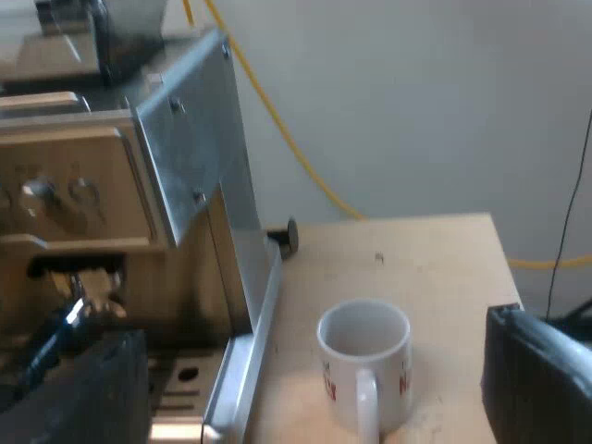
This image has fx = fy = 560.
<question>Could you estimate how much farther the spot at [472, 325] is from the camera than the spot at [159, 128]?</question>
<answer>approximately 242 mm</answer>
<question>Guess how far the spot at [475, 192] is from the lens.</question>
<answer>approximately 1299 mm</answer>
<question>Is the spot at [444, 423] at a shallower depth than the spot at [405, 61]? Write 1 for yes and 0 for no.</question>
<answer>1</answer>
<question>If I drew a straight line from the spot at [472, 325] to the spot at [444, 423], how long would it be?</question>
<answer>approximately 139 mm</answer>
